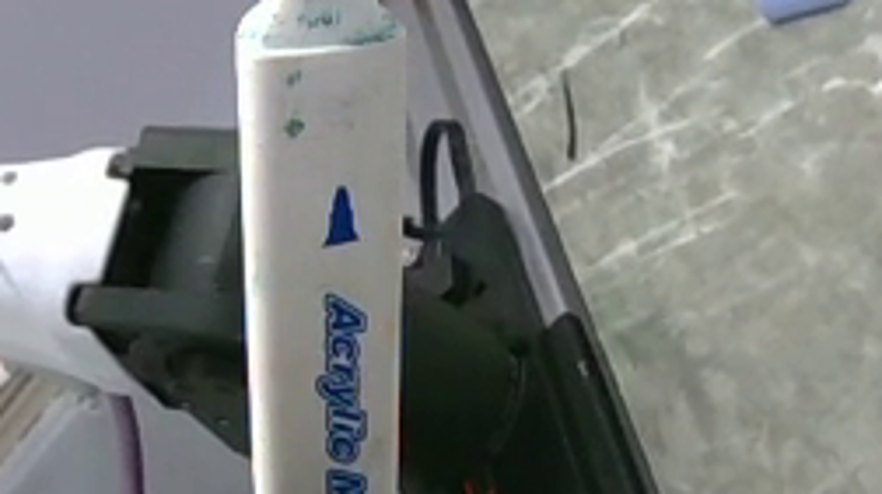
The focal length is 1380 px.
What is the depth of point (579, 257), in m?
0.48
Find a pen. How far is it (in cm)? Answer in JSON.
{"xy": [320, 43], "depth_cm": 9.9}
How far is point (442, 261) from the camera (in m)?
0.52
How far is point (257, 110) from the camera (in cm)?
10.1
